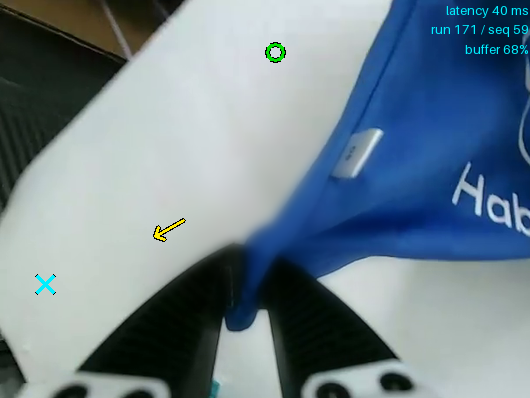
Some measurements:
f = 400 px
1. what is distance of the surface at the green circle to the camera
14.5 inches
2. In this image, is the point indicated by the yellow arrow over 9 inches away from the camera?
yes
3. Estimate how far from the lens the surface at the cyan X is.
18.4 inches
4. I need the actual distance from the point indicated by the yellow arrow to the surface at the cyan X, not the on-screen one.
6.5 inches
